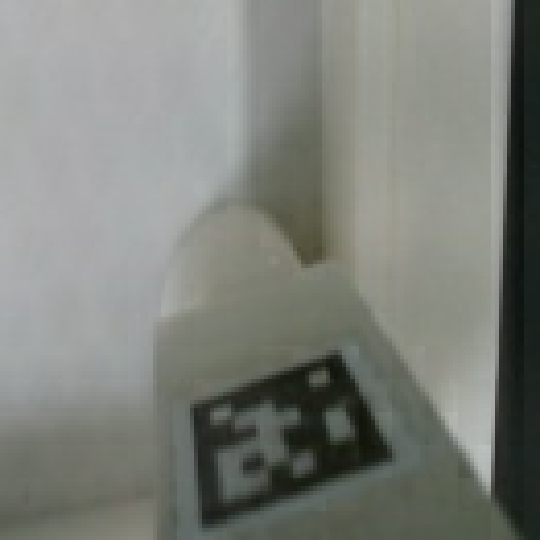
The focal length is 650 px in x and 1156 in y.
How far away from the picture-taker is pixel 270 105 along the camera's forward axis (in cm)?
13.3

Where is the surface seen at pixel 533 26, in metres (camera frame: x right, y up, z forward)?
(0.056, 0.029, 0.144)

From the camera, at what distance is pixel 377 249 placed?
0.114 m

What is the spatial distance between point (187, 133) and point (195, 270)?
0.61 inches

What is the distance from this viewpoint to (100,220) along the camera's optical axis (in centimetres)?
13.0

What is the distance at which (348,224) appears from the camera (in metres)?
0.118

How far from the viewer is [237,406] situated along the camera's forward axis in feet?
0.275

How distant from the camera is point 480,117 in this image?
0.374ft

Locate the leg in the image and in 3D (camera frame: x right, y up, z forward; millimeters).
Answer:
[282,430], at (1, -11, 78)

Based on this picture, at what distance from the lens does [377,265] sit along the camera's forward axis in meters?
0.115

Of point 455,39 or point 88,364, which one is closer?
point 455,39

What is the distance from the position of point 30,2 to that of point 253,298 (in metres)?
0.055

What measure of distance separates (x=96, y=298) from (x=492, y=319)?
77 millimetres

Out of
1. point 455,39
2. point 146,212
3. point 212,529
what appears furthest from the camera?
point 146,212

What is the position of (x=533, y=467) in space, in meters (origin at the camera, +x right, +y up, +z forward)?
(0.063, -0.027, 0.161)

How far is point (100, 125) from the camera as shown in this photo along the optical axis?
127 millimetres

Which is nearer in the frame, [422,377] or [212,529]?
[212,529]

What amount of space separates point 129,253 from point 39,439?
0.030m
